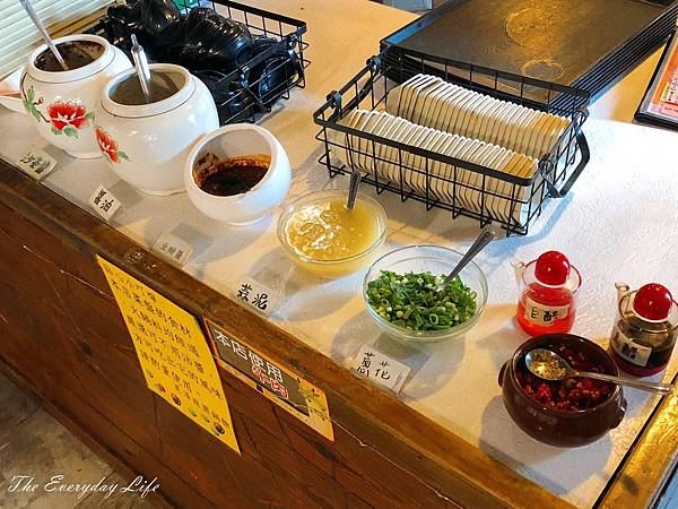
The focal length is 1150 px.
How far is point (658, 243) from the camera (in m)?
1.381
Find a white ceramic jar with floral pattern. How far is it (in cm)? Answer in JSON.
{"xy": [154, 126], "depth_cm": 144.3}
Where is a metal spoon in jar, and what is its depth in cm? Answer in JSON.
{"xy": [564, 371], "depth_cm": 117.3}
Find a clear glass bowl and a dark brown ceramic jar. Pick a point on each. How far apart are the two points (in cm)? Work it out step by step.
Clear glass bowl: pixel (436, 268), depth ≈ 137.5 cm
Dark brown ceramic jar: pixel (559, 419), depth ≈ 113.3 cm
Difference across the image ≈ 17.7 cm
Depth difference = 137.5 - 113.3 = 24.2 cm
Straight-line distance = √(difference across the image² + depth difference²) = √(17.7² + 24.2²) = 30.0 cm
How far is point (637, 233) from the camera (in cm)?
139.7
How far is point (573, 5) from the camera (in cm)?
180.5
